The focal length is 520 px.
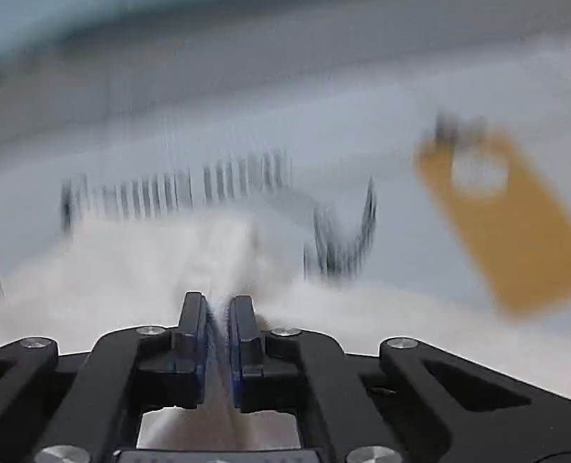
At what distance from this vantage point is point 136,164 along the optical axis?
295mm

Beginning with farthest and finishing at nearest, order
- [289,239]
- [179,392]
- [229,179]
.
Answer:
1. [229,179]
2. [289,239]
3. [179,392]

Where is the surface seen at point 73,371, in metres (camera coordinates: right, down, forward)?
(-0.035, 0.025, 0.084)

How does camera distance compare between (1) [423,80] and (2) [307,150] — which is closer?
(2) [307,150]

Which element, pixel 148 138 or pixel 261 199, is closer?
pixel 261 199

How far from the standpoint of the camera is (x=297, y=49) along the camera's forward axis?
38.0cm

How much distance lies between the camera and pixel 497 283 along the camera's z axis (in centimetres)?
20.9

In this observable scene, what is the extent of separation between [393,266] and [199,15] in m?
0.327

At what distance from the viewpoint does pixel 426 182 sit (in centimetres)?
26.0

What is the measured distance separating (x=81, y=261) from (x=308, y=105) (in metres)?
0.176

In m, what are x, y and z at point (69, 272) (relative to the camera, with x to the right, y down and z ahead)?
(-0.086, 0.018, 0.202)

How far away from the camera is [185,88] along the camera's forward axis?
1.164 ft

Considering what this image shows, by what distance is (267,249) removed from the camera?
236 millimetres

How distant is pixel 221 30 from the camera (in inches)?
16.49

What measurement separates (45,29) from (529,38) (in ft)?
1.367

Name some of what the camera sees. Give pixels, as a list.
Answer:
- white garment (118,267)

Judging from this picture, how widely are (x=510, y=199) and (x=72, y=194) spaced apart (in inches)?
9.04

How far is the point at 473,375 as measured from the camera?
0.273 ft
